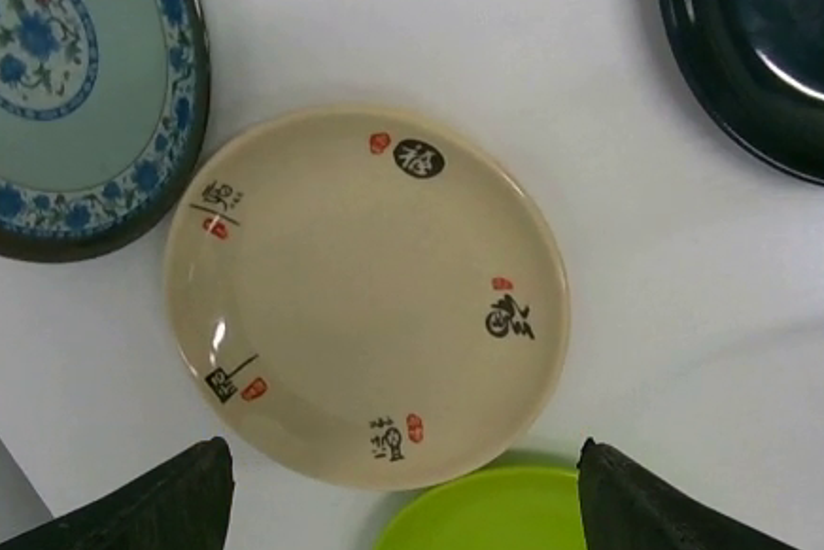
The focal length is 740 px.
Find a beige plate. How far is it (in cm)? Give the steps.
Pixel: (367, 295)
Edge pixels: (197, 177), (535, 419)
Span in pixels = sqrt((535 - 197)^2 + (419 - 177)^2) = 416 px
Physical span: about 15.1 cm
Distance = focal length * physical span / span in pixels = 740 * 15.1 / 416 = 26.9 cm
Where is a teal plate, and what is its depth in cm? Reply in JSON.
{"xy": [16, 65], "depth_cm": 26.1}
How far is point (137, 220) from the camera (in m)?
0.272
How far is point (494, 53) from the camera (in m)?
0.243
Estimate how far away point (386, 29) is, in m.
0.244
